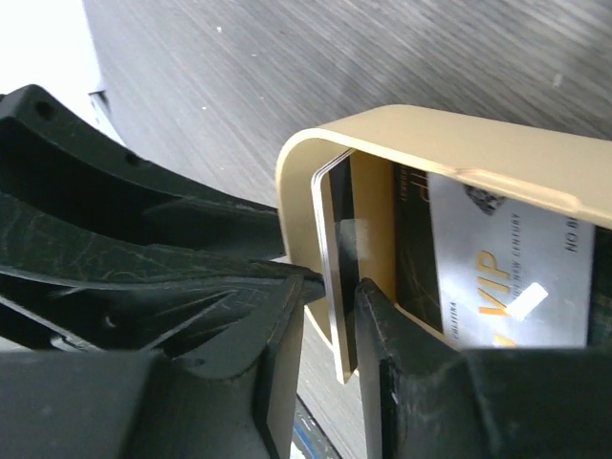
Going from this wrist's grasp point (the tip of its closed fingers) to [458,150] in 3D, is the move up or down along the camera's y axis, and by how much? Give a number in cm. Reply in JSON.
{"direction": "up", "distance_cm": 3.8}

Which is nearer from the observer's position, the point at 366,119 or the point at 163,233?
the point at 366,119

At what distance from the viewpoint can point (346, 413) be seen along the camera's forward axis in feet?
1.04

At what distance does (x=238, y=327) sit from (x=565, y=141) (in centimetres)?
8.9

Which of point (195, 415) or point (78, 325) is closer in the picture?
point (195, 415)

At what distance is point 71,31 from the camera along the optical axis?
552 millimetres

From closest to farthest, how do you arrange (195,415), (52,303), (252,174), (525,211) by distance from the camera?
(195,415), (525,211), (52,303), (252,174)

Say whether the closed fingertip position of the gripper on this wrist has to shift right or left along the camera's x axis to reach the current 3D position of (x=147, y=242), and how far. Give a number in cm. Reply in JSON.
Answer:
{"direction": "left", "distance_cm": 7.3}

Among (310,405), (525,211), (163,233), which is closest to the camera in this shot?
(525,211)

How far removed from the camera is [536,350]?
0.108ft

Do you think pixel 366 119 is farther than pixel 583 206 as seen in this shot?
Yes

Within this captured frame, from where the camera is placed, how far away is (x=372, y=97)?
0.521ft

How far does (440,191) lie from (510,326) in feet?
0.17

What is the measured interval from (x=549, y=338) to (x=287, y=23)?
163mm

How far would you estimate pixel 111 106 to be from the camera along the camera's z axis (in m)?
0.55

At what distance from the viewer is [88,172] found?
0.495 ft

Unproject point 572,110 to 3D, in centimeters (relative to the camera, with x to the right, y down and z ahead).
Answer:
(6.9, -3.1, 10.1)

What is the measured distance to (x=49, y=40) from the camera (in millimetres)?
548

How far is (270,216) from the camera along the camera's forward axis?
0.568 ft

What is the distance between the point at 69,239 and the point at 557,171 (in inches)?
5.17

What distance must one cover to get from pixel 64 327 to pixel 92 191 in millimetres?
50

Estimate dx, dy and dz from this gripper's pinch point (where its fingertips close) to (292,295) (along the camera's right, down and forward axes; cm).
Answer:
(-1.2, -0.1, -2.7)

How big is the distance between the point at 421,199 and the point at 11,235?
12.3cm

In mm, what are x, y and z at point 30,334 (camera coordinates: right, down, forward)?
(-89, 34, 140)

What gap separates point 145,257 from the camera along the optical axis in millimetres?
139

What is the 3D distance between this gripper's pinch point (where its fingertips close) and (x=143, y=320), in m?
0.07

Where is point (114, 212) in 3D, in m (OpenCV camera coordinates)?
(-0.073, -0.006, 0.165)
